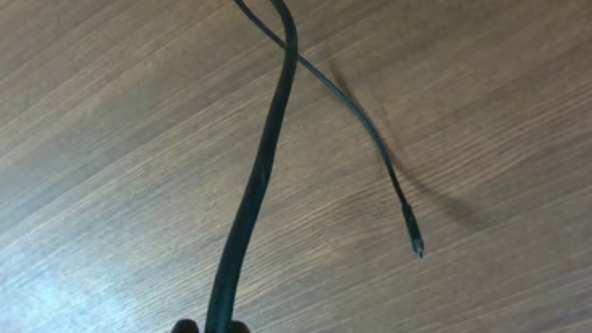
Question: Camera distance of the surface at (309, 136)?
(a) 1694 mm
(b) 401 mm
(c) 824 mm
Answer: (b)

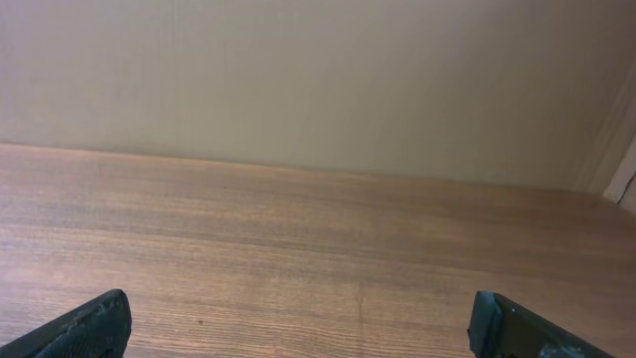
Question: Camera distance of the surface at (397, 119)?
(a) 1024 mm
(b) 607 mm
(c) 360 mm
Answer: (b)

